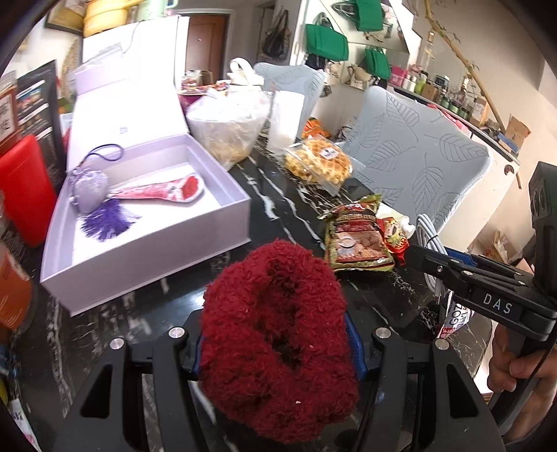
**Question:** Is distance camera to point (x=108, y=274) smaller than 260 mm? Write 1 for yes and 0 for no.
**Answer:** 1

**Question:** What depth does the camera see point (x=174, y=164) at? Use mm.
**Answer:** 329 mm

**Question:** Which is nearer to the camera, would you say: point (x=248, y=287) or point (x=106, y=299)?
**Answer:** point (x=248, y=287)

